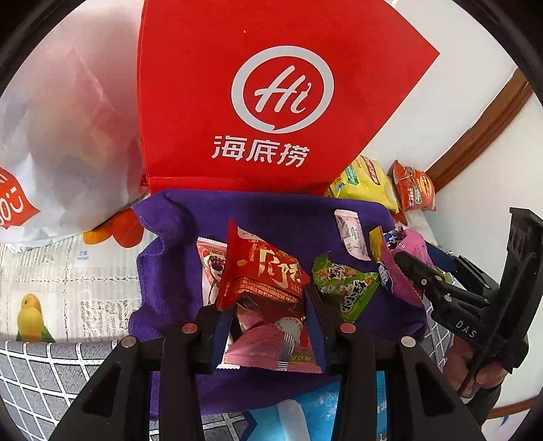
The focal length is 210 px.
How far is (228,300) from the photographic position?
9.2 centimetres

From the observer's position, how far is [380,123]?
0.169 metres

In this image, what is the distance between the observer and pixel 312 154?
20.3cm

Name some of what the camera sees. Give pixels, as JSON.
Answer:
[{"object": "white bag", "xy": [68, 129]}]

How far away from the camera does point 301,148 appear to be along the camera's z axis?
19.3 cm

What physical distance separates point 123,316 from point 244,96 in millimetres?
220

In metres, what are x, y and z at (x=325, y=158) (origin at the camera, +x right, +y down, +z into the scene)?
(0.064, -0.083, 0.211)

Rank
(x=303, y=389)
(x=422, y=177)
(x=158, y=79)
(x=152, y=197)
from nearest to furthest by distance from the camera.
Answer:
(x=158, y=79) → (x=303, y=389) → (x=152, y=197) → (x=422, y=177)

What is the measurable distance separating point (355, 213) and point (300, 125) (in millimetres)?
178

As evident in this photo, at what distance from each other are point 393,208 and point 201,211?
1.143 feet

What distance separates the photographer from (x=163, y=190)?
0.619 ft

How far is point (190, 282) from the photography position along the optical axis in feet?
0.622

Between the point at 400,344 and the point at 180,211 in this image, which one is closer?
the point at 400,344

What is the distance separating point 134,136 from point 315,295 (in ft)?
0.773

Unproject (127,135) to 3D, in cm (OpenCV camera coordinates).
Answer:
(-14.8, -10.6, 16.6)

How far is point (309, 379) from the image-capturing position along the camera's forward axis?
0.481 ft

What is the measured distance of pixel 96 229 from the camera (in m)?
0.181

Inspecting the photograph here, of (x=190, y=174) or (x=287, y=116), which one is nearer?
(x=287, y=116)
